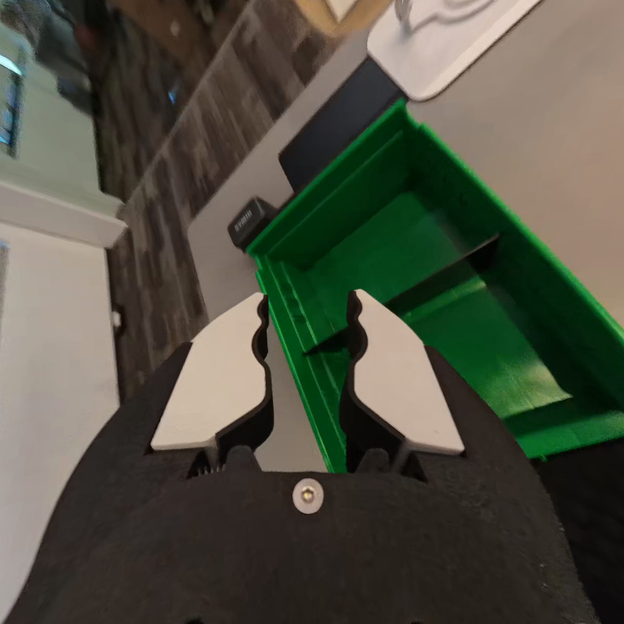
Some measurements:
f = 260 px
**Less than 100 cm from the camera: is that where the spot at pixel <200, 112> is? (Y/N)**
N

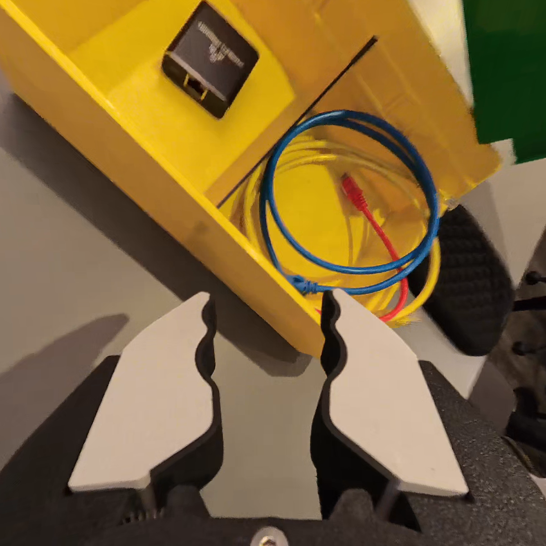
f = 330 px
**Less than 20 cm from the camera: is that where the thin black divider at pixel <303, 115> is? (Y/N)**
N

